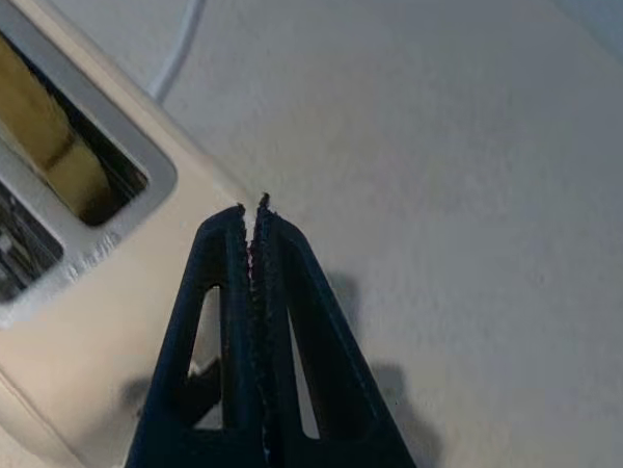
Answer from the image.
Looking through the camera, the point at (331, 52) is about 504 mm away.
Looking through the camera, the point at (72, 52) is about 263 mm away.
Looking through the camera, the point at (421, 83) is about 514 mm away.
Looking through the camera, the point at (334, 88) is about 494 mm away.
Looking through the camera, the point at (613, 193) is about 523 mm away.
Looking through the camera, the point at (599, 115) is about 545 mm away.
